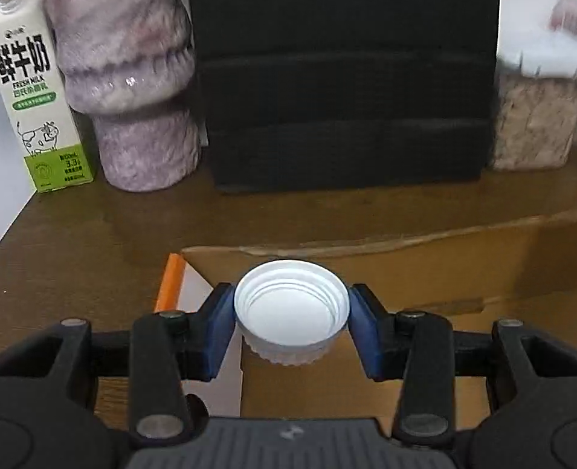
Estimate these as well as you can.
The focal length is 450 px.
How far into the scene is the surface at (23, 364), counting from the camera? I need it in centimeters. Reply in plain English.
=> Seen from the camera, the surface at (23, 364) lies at a depth of 8.1 cm.
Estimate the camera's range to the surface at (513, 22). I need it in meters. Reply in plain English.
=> Relative to the camera, the surface at (513, 22) sits at a depth of 0.408 m.
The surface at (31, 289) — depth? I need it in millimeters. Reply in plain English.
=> Looking through the camera, the surface at (31, 289) is about 340 mm away.
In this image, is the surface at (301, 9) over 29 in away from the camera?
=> No
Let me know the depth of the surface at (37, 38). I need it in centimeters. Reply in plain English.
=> Relative to the camera, the surface at (37, 38) sits at a depth of 35.5 cm.
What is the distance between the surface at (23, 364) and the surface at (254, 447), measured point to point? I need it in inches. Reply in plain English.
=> As the crow flies, the surface at (23, 364) to the surface at (254, 447) is 2.2 in.
